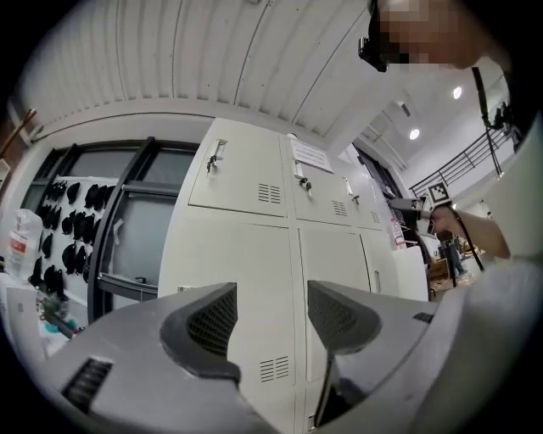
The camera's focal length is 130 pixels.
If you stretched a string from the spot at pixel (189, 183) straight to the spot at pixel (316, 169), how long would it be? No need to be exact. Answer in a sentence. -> The straight-line distance between the spot at pixel (189, 183) and the spot at pixel (316, 169) is 486 millimetres.
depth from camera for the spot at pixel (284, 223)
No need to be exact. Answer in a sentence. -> The spot at pixel (284, 223) sits 349 millimetres from the camera.
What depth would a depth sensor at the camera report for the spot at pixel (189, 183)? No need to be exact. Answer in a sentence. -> The spot at pixel (189, 183) has a depth from the camera of 297 millimetres.
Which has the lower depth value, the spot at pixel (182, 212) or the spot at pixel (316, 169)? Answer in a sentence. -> For the spot at pixel (182, 212) versus the spot at pixel (316, 169), closer to the camera is the spot at pixel (182, 212).
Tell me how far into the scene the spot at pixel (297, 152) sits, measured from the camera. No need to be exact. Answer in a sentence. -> The spot at pixel (297, 152) sits 523 millimetres from the camera.
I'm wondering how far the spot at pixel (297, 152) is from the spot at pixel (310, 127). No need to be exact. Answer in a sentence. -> The Euclidean distance from the spot at pixel (310, 127) to the spot at pixel (297, 152) measures 1369 millimetres.
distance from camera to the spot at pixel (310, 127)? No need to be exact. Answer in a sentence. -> Relative to the camera, the spot at pixel (310, 127) sits at a depth of 1468 millimetres.
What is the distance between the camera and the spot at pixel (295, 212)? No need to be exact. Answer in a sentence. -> The z-distance from the camera to the spot at pixel (295, 212) is 382 millimetres.
